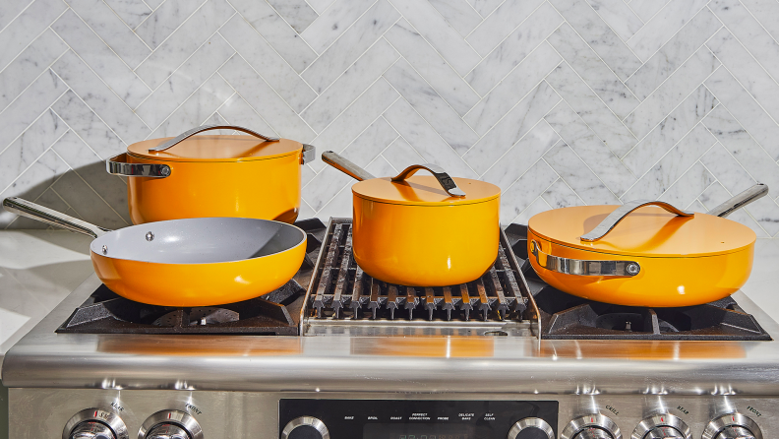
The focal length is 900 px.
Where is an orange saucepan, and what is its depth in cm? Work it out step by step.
Pixel: (643, 251)
Endpoints: (529, 251), (753, 251)
Apparent size = 753 - 529 = 224 px
Physical size ~ 27.1 cm
Depth = focal length * physical size / apparent size = 900 * 27.1 / 224 = 108.9 cm
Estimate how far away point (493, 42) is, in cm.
156.0
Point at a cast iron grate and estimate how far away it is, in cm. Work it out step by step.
Pixel: (203, 319)
Endpoints: (57, 331), (305, 291)
Apparent size = sqrt((305 - 57)**2 + (331 - 291)**2) = 251 px
Physical size ~ 31.8 cm
Depth = focal length * physical size / apparent size = 900 * 31.8 / 251 = 114.0 cm
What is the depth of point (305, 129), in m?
1.594
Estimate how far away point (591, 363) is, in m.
1.034
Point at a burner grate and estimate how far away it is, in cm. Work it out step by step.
Pixel: (406, 299)
Endpoints: (312, 282), (526, 303)
Apparent size = sqrt((526 - 312)**2 + (303 - 282)**2) = 215 px
Physical size ~ 28.2 cm
Depth = focal length * physical size / apparent size = 900 * 28.2 / 215 = 118.0 cm
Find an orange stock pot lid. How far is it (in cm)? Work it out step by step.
Pixel: (643, 232)
Endpoints: (527, 224), (755, 238)
Apparent size = sqrt((755 - 527)**2 + (238 - 224)**2) = 228 px
Physical size ~ 29.0 cm
Depth = focal length * physical size / apparent size = 900 * 29.0 / 228 = 114.5 cm
